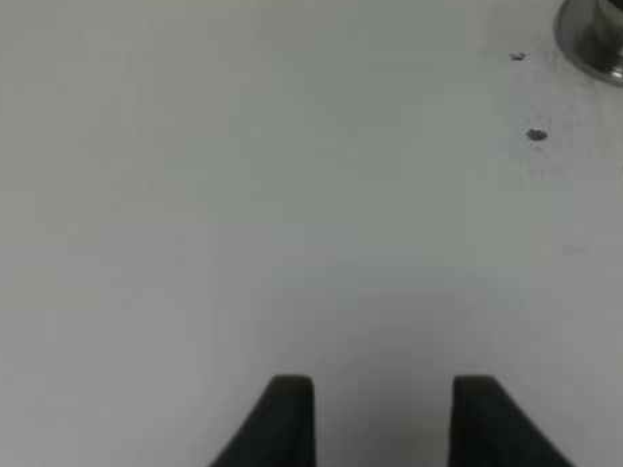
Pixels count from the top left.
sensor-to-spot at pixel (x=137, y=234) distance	430 mm.
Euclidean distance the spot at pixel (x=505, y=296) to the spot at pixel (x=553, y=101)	136 mm.
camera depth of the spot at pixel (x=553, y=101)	468 mm.
